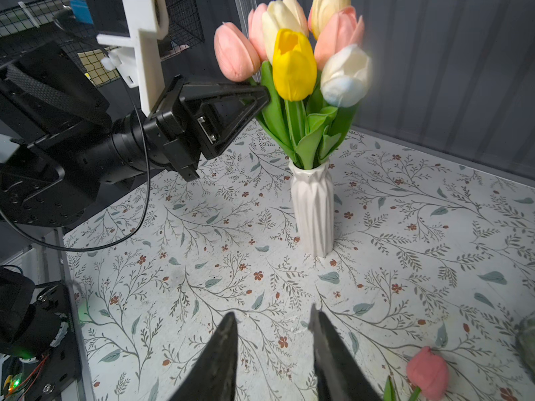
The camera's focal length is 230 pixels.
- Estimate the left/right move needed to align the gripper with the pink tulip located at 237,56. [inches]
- 1.4 inches to the left, approximately.
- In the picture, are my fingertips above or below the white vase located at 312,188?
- The fingertips appear below the white vase located at 312,188 in the picture.
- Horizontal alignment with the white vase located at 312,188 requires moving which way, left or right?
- Confirmed: right.
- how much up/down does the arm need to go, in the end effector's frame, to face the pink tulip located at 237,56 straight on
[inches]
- I'd say 4.0 inches up.
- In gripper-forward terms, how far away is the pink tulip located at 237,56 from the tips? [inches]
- Around 5.8 inches forward.
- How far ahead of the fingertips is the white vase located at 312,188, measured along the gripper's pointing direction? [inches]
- Estimated 7.9 inches.
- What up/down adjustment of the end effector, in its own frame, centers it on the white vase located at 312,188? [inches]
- Go 1.3 inches down.
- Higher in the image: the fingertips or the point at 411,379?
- The fingertips are higher in the image.
